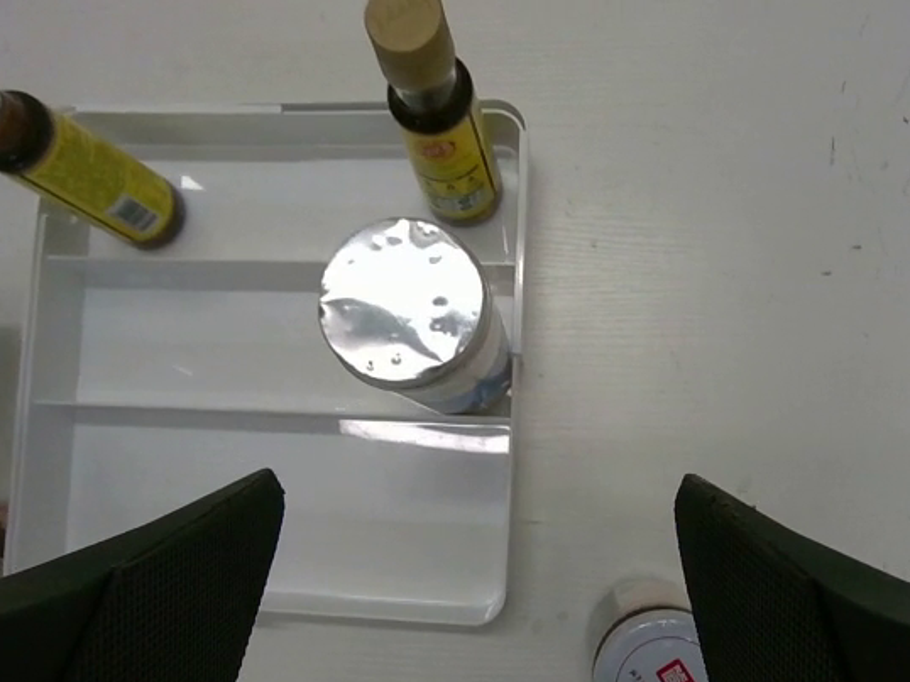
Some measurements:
Q1. i need the depth for the white stepped tray at (183, 373)
A1. around 38.6 cm

Q2. Does the end effector need a leftward or rightward shift to align with the white stepped tray at (183, 373)?
A2. left

Q3. From the camera, how far is the red-white label at (675, 676)?
A3. around 26.1 cm

Q4. Is the red-white label at (675, 676) left or right of the robot hand?
A4. right

